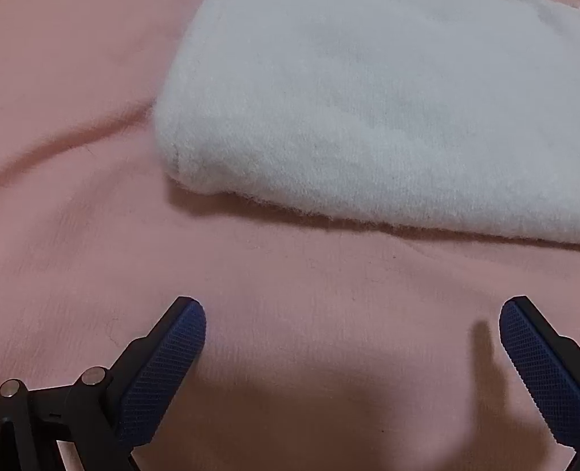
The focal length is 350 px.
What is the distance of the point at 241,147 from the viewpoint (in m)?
0.111

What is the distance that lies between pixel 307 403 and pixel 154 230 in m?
0.080

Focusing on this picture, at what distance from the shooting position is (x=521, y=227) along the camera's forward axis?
0.123m

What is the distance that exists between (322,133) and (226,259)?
55 mm

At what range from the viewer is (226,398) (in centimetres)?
10.4

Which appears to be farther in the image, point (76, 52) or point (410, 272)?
point (76, 52)

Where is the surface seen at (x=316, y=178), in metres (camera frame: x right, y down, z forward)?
(0.009, -0.019, 0.117)

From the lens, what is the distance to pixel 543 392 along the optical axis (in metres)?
0.068

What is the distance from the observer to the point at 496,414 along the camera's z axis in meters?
0.102

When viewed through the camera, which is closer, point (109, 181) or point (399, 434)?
point (399, 434)

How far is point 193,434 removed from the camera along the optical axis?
3.86 inches

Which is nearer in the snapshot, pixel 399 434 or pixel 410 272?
pixel 399 434

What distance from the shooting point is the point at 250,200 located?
0.437ft

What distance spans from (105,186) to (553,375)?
6.38 inches

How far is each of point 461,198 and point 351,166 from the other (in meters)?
0.045

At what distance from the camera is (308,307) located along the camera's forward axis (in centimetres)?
11.9

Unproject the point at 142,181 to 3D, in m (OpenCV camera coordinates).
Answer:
(-0.060, -0.020, 0.132)

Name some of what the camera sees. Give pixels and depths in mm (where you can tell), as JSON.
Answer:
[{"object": "fluffy white garment", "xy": [380, 85], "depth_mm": 126}, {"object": "pink bed sheet", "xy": [36, 67]}]
